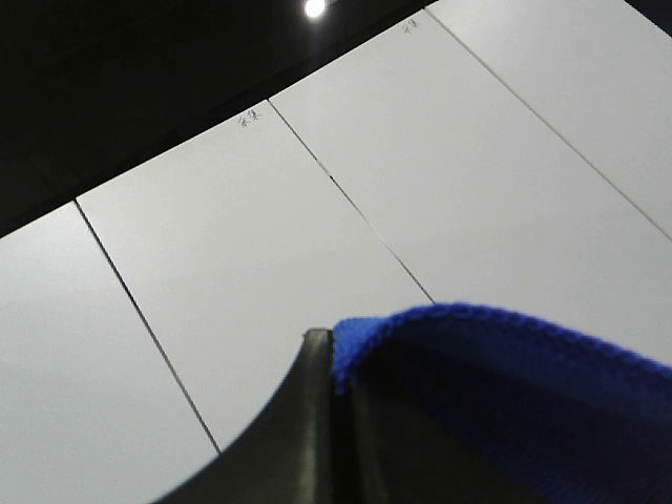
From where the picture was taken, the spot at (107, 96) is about 247.0 cm away.
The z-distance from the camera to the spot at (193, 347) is 78.9 cm.
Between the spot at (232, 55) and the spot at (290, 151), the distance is 188.7 cm.
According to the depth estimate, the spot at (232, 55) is 260.8 cm from the camera.
